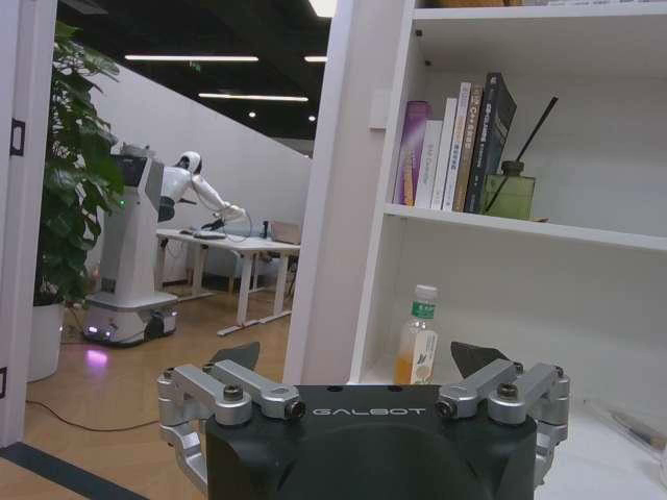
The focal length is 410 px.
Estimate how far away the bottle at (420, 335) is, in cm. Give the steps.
Real span ≈ 6.5 cm
Endpoints: (401, 333), (437, 338)
Apparent span = sqrt((437 - 401)^2 + (338 - 333)^2) = 36 px
Depth = focal length * real span / apparent span = 410 * 6.5 / 36 = 74.0 cm
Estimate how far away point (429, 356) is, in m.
0.745
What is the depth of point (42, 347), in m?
2.078
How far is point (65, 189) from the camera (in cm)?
188.7
